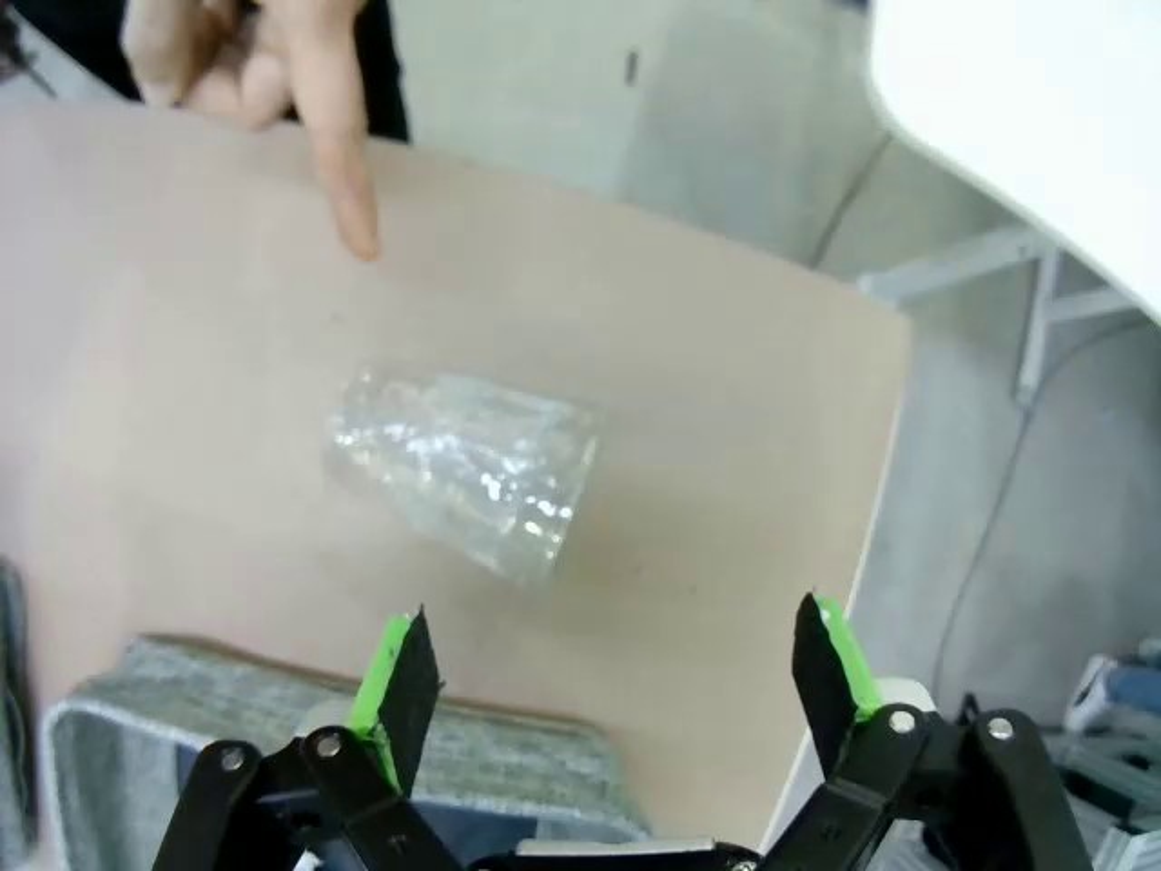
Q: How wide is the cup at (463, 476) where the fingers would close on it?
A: Around 8.0 cm across.
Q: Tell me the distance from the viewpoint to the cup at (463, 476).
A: Depth: 31.5 cm.
